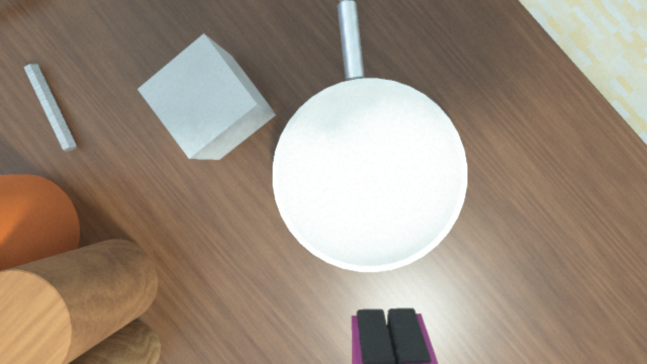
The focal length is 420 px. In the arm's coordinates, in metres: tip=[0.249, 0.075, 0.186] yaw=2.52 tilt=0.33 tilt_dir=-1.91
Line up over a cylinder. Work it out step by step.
Cylinder: at (72, 301)
Spot straight below the gripper: (376, 253)
Error right in the picture ≈ -0.148 m
Error up in the picture ≈ -0.009 m
Picture right, in the arm's axes = (cos(yaw), sin(yaw)) = (cos(2.52), sin(2.52)) = (-0.813, 0.582)
Picture up, in the arm's axes = (-sin(yaw), cos(yaw)) = (-0.582, -0.813)
Move = error right × picture right + error up × picture up = -0.148 × (-0.813, 0.582) + (-0.009) × (-0.582, -0.813) = (0.126, -0.079) m
New position = tip + move = (0.249, 0.075) + (0.126, -0.079) = (0.375, -0.004) m
Length of the move = √(0.126² + (-0.079)²) = 0.149 m
Lined up already (within 0.02 m)? 0.149 ≥ 0.02, so no
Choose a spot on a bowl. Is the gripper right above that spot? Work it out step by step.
Bowl: at (369, 175)
Spot straight below the gripper: (376, 253)
Error right in the picture ≈ -0.003 m
Error up in the picture ≈ 0.047 m
Picture right, in the arm's axes = (cos(yaw), sin(yaw)) = (cos(2.52), sin(2.52)) = (-0.813, 0.582)
Picture up, in the arm's axes = (-sin(yaw), cos(yaw)) = (-0.582, -0.813)
Move = error right × picture right + error up × picture up = -0.003 × (-0.813, 0.582) + 0.047 × (-0.582, -0.813) = (-0.025, -0.040) m
New position = tip + move = (0.249, 0.075) + (-0.025, -0.040) = (0.224, 0.035) m
Length of the move = √((-0.025)² + (-0.040)²) = 0.047 m
Lined up (within 0.02 m)? 0.047 ≥ 0.02, so no
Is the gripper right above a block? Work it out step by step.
Block: at (206, 100)
Spot straight below the gripper: (376, 253)
Error right in the picture ≈ -0.090 m
Error up in the picture ≈ 0.091 m
Picture right, in the arm's axes = (cos(yaw), sin(yaw)) = (cos(2.52), sin(2.52)) = (-0.813, 0.582)
Picture up, in the arm's axes = (-sin(yaw), cos(yaw)) = (-0.582, -0.813)
Move = error right × picture right + error up × picture up = -0.090 × (-0.813, 0.582) + 0.091 × (-0.582, -0.813) = (0.020, -0.126) m
New position = tip + move = (0.249, 0.075) + (0.020, -0.126) = (0.269, -0.051) m
Length of the move = √(0.020² + (-0.126)²) = 0.128 m
Lined up (within 0.02 m)? 0.128 ≥ 0.02, so no
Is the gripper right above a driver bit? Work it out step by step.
Driver bit: at (51, 107)
Spot straight below the gripper: (376, 253)
Error right in the picture ≈ -0.211 m
Error up in the picture ≈ 0.097 m
Picture right, in the arm's axes = (cos(yaw), sin(yaw)) = (cos(2.52), sin(2.52)) = (-0.813, 0.582)
Picture up, in the arm's axes = (-sin(yaw), cos(yaw)) = (-0.582, -0.813)
Move = error right × picture right + error up × picture up = -0.211 × (-0.813, 0.582) + 0.097 × (-0.582, -0.813) = (0.115, -0.202) m
New position = tip + move = (0.249, 0.075) + (0.115, -0.202) = (0.364, -0.127) m
Length of the move = √(0.115² + (-0.202)²) = 0.232 m
Lined up (within 0.02 m)? 0.232 ≥ 0.02, so no
